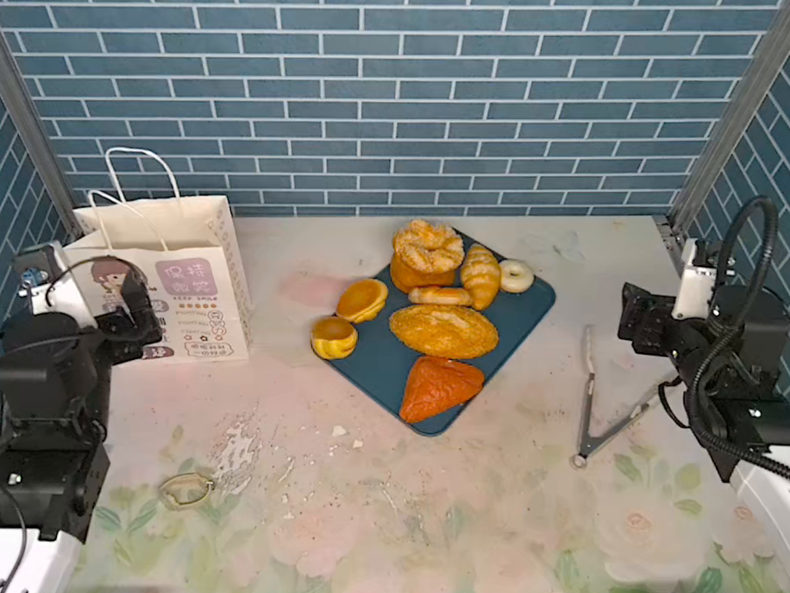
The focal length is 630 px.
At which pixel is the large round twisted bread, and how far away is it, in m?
(418, 243), 1.120 m
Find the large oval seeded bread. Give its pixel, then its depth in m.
(417, 330), 1.019 m
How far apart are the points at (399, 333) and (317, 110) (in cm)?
40.7
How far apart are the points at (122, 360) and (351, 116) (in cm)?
63.8
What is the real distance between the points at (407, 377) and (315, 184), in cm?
43.8
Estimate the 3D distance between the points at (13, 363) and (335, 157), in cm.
78.7
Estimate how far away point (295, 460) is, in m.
0.93
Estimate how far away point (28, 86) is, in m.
1.06
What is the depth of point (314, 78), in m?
1.04
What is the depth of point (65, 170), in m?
1.20
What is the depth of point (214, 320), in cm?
95.5
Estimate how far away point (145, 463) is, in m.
0.93
